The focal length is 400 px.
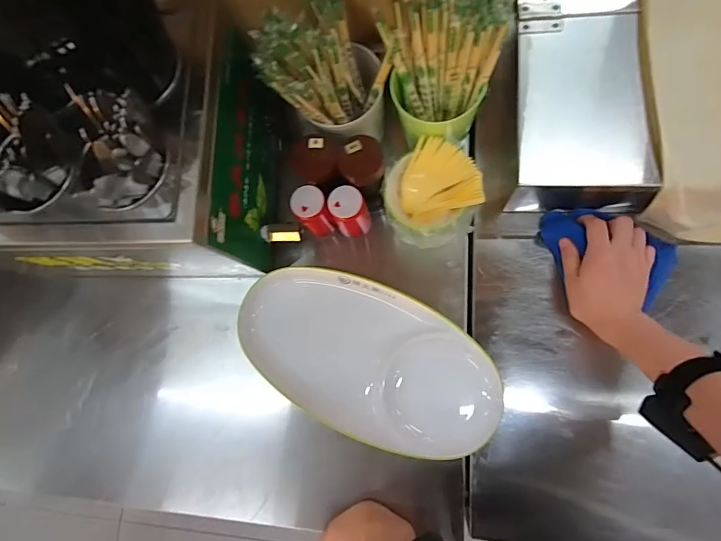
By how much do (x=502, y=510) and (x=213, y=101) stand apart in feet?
2.021

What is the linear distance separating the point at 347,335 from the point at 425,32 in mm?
379

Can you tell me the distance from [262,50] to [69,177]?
0.247 m

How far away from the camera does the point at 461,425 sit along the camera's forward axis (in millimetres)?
497

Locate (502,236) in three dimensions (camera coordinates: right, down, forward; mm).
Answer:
(204, -49, 569)

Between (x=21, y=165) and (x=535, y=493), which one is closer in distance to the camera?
(x=21, y=165)

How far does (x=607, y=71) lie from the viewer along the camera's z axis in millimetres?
498

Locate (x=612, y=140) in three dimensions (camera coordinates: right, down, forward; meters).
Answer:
(0.332, -0.172, 0.523)

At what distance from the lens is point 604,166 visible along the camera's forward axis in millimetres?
542

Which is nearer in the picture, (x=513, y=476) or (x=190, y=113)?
(x=190, y=113)

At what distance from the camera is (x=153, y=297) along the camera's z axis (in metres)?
1.181

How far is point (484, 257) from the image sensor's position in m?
0.561

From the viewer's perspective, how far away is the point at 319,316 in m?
0.555

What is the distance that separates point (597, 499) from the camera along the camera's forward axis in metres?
0.516

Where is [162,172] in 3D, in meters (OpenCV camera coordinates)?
(-0.202, -0.100, 0.406)

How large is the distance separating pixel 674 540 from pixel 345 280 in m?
0.513

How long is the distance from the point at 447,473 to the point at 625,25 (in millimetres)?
597

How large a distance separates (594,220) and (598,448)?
0.976ft

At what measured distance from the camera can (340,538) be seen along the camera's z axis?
0.502m

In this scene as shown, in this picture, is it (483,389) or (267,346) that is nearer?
(483,389)

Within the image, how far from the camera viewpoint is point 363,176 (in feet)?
1.646
